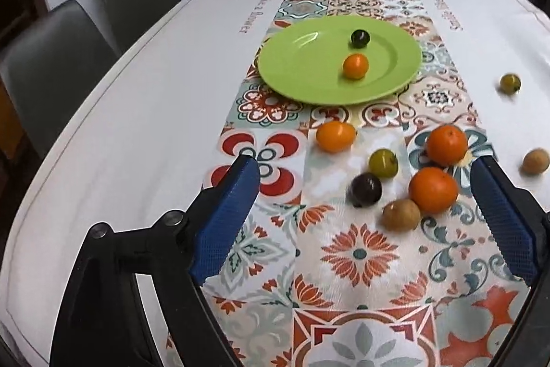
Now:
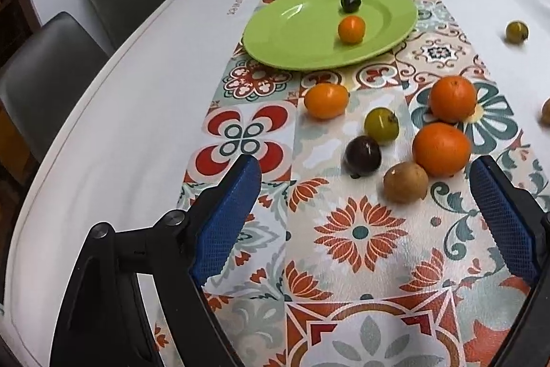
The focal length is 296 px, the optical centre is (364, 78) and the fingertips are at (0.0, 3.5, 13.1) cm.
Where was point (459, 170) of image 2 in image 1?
[446, 208]
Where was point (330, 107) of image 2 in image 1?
[338, 142]
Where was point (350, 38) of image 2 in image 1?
[357, 74]
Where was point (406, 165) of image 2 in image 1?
[403, 201]
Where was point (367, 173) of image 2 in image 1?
[368, 204]
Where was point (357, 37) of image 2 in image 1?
[364, 74]
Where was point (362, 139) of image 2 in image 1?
[366, 176]
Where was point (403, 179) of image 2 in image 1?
[399, 212]
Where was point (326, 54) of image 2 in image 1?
[336, 89]
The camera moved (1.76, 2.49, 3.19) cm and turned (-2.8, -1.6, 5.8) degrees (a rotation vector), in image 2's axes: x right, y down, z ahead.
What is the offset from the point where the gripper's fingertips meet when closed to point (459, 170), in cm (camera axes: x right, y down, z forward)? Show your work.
Match in image 1: (446, 208)
Lens distortion: too large to triangulate
Depth ~ 18.6 cm
Right of the camera ~ 6.4 cm
Down from the camera ~ 6.2 cm
From the fingertips = (right, down, depth) - fingertips = (6.4, 6.2, 18.6) - (0.0, 3.5, 13.1) = (6.4, 2.7, 5.5) cm
Between the fingers? no
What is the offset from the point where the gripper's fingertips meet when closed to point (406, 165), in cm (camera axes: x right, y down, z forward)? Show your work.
Match in image 1: (403, 201)
Lens distortion: too large to triangulate
Depth ~ 18.1 cm
Right of the camera ~ 2.7 cm
Down from the camera ~ 5.5 cm
From the fingertips = (right, down, depth) - fingertips = (2.7, 5.5, 18.1) - (0.0, 3.5, 13.1) = (2.7, 2.0, 5.0) cm
Between the fingers? no
